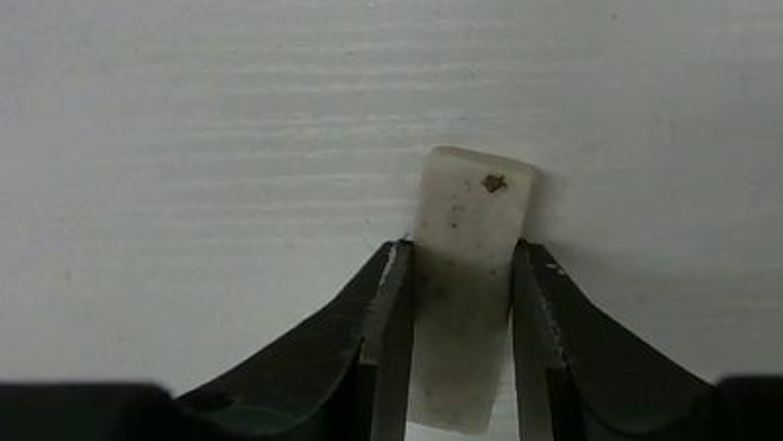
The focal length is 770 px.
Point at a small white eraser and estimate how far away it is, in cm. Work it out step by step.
Pixel: (478, 201)
Edges: (435, 427), (483, 153)
Span in the image = sqrt((483 - 435)^2 + (427 - 153)^2) = 278 px
Physical span: about 5.6 cm
Distance from the camera = focal length * physical span / span in the image = 770 * 5.6 / 278 = 15.5 cm
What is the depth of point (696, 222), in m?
0.145
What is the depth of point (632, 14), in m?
0.140
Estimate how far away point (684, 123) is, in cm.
14.2
